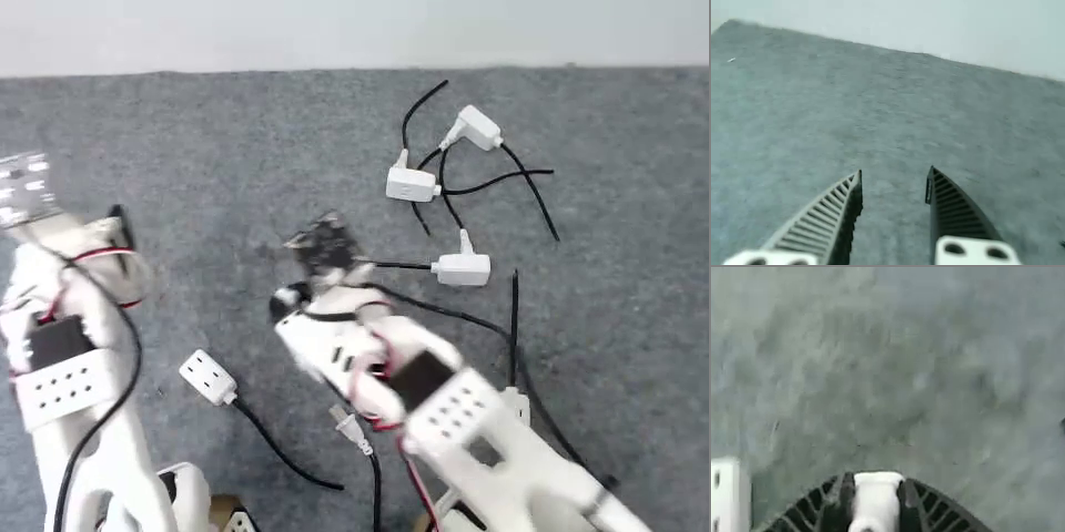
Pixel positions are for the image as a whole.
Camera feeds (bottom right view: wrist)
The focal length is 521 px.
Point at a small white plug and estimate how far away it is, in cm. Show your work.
Position in the image: (878, 518)
Opposite edges: (850, 520), (899, 522)
Size in the image = sqrt((899 - 850)^2 + (522 - 520)^2) = 49 px
Physical size: about 1.1 cm
Distance = focal length * physical size / size in the image = 521 * 1.1 / 49 = 11.7 cm
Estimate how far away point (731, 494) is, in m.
0.230
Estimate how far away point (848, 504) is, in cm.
12.0
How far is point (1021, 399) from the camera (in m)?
0.278
